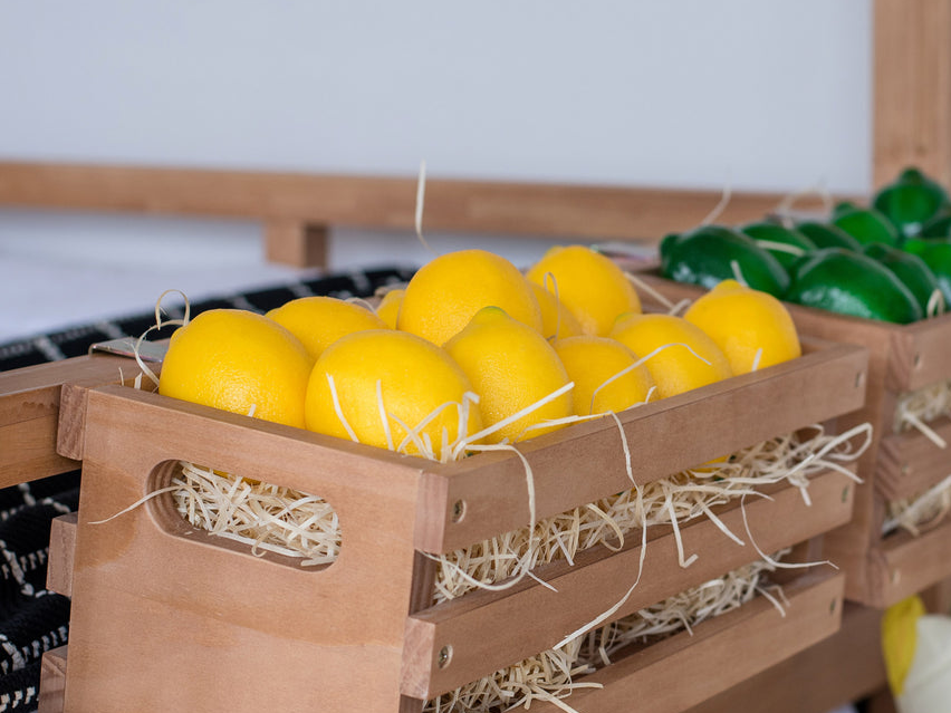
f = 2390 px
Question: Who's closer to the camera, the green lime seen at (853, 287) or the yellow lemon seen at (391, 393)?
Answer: the yellow lemon

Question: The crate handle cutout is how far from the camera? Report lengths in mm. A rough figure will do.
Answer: around 1065 millimeters

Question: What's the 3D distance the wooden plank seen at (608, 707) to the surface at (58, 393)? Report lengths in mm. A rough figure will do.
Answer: around 296 millimeters

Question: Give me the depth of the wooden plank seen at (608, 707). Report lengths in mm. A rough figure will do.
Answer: around 1126 millimeters

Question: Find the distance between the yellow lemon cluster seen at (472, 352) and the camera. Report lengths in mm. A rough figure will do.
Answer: around 1088 millimeters

